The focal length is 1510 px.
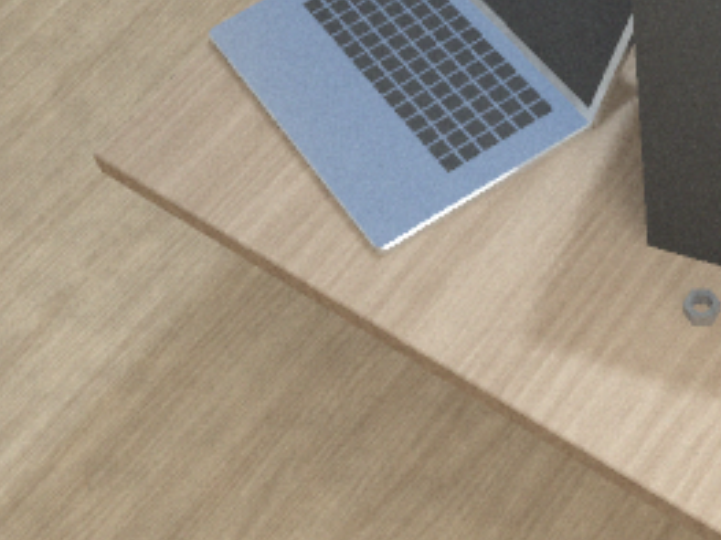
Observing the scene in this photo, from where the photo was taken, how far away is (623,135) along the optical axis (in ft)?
4.278

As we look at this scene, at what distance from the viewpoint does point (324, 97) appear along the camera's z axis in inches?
54.29

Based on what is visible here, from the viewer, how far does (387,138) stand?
1.337m

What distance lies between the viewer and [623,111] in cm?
131.9
